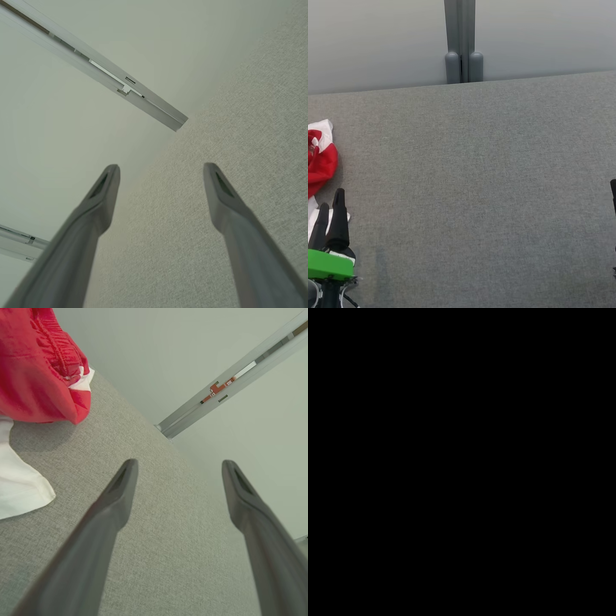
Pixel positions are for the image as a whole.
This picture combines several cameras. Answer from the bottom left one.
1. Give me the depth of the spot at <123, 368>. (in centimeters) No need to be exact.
68 cm.
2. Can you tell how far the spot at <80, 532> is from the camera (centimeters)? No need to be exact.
Its depth is about 7 cm.
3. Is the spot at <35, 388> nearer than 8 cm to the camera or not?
no
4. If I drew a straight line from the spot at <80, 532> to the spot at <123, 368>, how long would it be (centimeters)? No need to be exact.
I get 70 cm.
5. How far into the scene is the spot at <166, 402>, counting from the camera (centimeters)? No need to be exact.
Somewhere near 73 cm.
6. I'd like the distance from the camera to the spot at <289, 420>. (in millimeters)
704 mm, roughly.
